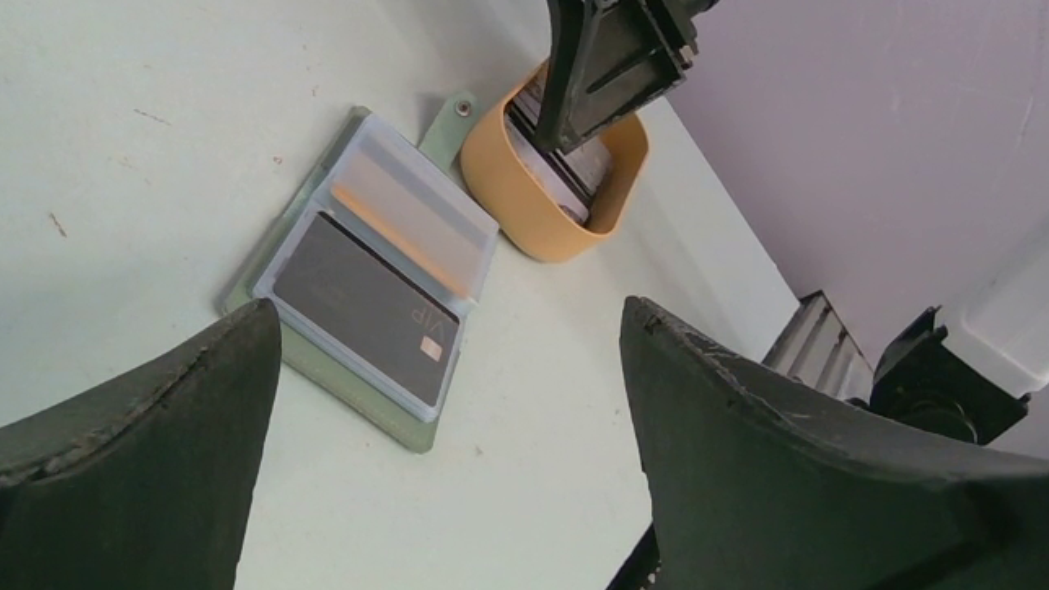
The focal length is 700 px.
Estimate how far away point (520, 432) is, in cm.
34.1
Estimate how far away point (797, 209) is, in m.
0.743
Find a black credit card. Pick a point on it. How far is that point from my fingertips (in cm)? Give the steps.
Where the fingertips would meet: pixel (448, 314), depth: about 14.9 cm
Black credit card: pixel (344, 289), depth: about 29.6 cm
Ahead = object depth - fingertip depth = 29.6 - 14.9 = 14.7 cm
Right of the fingertips: about -4.6 cm
Down from the fingertips: about 0.7 cm
Total distance = sqrt(ahead^2 + right^2 + down^2) = sqrt(14.7^2 + (-4.6)^2 + 0.7^2) = 15.4 cm
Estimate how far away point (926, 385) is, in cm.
41.0
